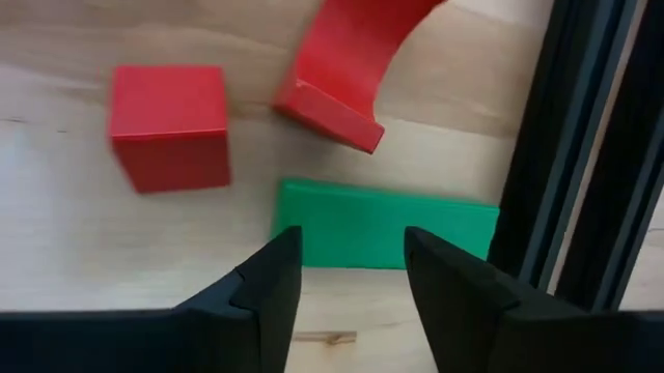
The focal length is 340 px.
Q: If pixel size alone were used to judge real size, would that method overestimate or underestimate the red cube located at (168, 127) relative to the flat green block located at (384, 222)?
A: overestimate
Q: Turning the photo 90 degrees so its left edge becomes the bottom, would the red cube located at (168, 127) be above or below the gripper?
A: below
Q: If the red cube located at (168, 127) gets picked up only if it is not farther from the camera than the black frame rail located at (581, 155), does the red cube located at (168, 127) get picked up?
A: yes
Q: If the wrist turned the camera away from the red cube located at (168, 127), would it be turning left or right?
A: right
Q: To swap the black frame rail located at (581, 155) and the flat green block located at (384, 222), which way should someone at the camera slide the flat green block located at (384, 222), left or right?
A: right
